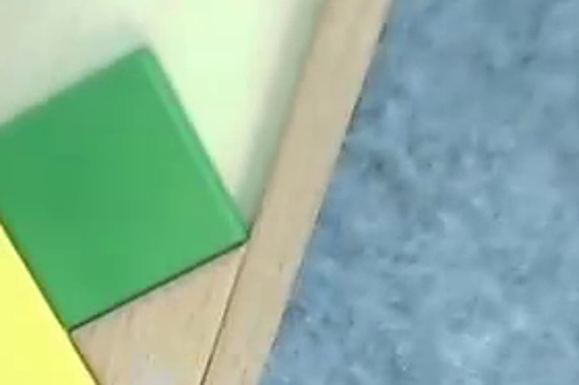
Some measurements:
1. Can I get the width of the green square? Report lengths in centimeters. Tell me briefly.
Maybe 3.6 cm.
